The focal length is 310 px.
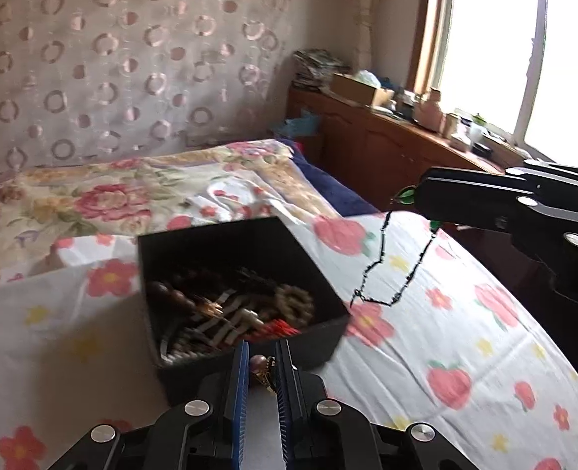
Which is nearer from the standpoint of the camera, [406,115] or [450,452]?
[450,452]

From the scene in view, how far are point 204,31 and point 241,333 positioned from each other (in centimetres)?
199.5

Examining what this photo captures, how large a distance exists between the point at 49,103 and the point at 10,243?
123.7cm

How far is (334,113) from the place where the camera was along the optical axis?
1.815 metres

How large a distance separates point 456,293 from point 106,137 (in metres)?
1.993

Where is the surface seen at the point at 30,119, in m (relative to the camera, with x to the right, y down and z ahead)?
(-1.500, -0.770, 1.237)

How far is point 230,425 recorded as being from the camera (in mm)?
67

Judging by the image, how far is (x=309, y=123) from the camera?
1.866 meters

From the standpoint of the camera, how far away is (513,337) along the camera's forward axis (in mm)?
277

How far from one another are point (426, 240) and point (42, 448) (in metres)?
0.489

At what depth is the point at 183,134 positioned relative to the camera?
1918 mm

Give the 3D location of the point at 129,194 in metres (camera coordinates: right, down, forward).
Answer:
(-0.537, -0.152, 0.933)

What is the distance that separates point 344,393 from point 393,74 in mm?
2147

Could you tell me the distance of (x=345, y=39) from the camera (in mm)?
1933

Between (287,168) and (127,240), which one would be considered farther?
(287,168)

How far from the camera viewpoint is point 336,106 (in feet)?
5.880

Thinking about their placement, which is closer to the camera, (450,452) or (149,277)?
(450,452)

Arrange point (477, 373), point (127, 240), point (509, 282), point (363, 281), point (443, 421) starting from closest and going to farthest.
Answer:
point (443, 421) → point (477, 373) → point (363, 281) → point (127, 240) → point (509, 282)

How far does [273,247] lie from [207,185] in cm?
82.4

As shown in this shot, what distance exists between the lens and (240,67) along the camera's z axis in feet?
5.974

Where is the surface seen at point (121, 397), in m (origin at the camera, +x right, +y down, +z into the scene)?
(-0.116, 0.111, 0.166)

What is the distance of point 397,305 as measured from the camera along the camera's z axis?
29.3 centimetres

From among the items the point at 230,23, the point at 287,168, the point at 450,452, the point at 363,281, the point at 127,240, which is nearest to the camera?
the point at 450,452
